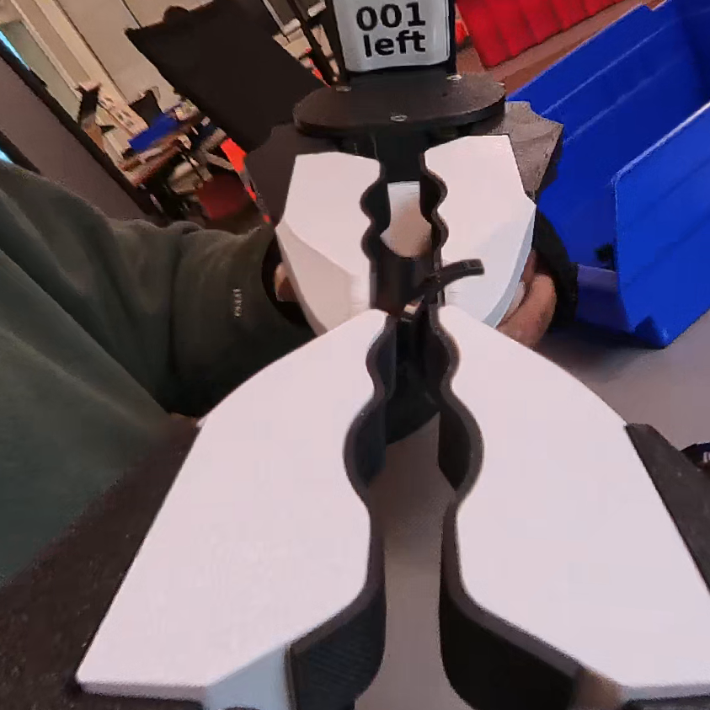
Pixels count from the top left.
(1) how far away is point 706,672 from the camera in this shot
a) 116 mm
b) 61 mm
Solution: b
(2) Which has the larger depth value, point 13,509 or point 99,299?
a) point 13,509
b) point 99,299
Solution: b
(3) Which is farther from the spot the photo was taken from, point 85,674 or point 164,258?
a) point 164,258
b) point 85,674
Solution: a
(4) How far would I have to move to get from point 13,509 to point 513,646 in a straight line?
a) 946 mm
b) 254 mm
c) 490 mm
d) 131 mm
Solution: b
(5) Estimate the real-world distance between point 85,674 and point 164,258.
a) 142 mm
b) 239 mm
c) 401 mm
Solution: c
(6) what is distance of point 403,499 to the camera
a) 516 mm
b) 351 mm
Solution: b
